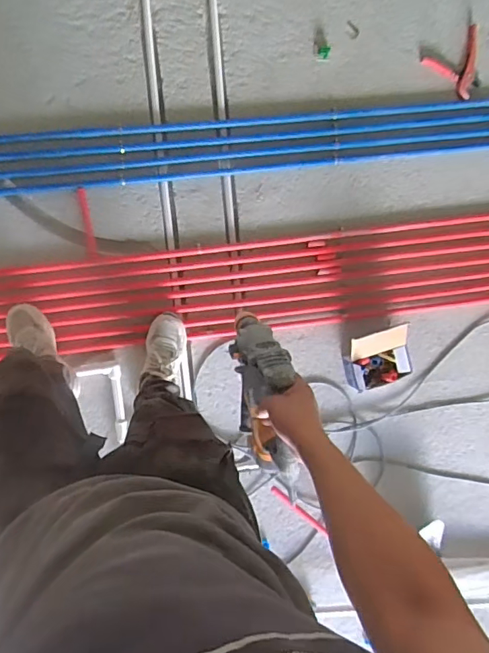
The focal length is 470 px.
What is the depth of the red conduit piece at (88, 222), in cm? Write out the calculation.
Opposite edges: (81, 187), (93, 256)
Actual size across the line of sight: about 19.3 cm
Apparent size = sqrt((93 - 81)^2 + (256 - 187)^2) = 70 px
Depth = focal length * actual size / apparent size = 470 * 19.3 / 70 = 129.6 cm
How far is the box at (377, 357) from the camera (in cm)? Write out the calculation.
Opposite edges: (344, 369), (408, 350)
Actual size across the line of sight: about 20.6 cm
Apparent size = sqrt((408 - 344)^2 + (369 - 350)^2) = 67 px
Depth = focal length * actual size / apparent size = 470 * 20.6 / 67 = 144.5 cm
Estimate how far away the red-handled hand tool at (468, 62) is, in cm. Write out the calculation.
Opposite edges: (477, 25), (462, 100)
Actual size across the line of sight: about 23.6 cm
Apparent size = sqrt((477 - 462)^2 + (100 - 25)^2) = 76 px
Depth = focal length * actual size / apparent size = 470 * 23.6 / 76 = 145.9 cm
